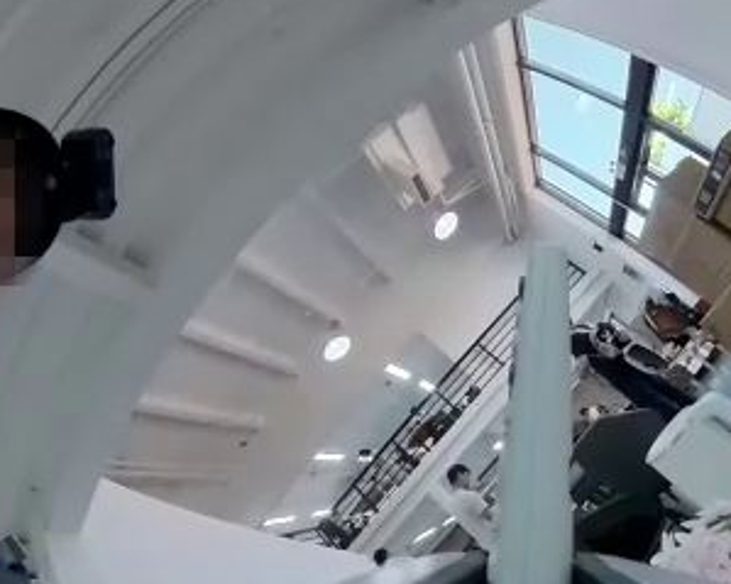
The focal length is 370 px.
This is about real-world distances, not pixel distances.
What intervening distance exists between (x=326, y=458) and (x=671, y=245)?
6.498m

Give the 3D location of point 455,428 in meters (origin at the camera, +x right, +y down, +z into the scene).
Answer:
(1.455, 2.355, 6.019)

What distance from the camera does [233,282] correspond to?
523.7 cm

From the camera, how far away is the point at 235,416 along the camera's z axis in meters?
6.269

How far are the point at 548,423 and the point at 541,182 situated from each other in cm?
686.9

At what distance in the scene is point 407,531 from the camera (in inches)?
223.34

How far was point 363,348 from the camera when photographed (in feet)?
22.183

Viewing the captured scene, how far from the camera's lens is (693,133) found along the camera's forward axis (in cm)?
279.5

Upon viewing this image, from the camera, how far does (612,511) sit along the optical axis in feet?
2.814

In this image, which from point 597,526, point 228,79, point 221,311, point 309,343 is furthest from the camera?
point 309,343

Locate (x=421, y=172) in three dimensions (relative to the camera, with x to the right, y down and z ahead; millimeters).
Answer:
(748, -1777, 5556)

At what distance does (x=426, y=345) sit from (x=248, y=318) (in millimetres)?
3048

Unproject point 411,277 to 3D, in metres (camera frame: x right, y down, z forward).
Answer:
(0.793, -0.266, 6.661)

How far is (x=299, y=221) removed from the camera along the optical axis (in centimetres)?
527.7

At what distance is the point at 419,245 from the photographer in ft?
21.178

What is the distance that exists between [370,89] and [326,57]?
0.781 feet

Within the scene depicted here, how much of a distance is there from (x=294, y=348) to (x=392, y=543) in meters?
3.734

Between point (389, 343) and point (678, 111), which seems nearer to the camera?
point (678, 111)

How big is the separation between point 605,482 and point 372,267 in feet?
17.532

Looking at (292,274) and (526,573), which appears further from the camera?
(292,274)

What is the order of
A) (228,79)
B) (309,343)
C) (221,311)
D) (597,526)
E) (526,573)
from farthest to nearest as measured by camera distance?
(309,343) → (221,311) → (228,79) → (597,526) → (526,573)

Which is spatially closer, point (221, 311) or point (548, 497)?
point (548, 497)

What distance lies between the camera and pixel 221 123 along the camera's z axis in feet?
5.056
